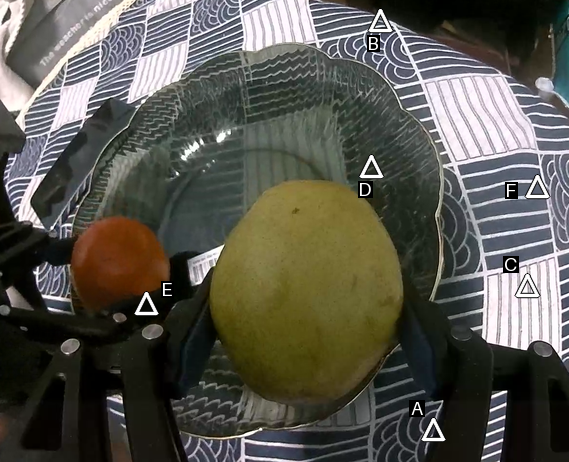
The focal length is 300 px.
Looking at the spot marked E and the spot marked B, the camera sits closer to the spot marked E.
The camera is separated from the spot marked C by 14.2 centimetres.
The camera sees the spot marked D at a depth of 18.8 centimetres.
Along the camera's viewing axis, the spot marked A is 13.5 centimetres out.
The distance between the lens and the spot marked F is 14.9 centimetres.
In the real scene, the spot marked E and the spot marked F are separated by 25.7 centimetres, point to point.
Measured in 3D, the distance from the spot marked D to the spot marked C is 13.3 centimetres.
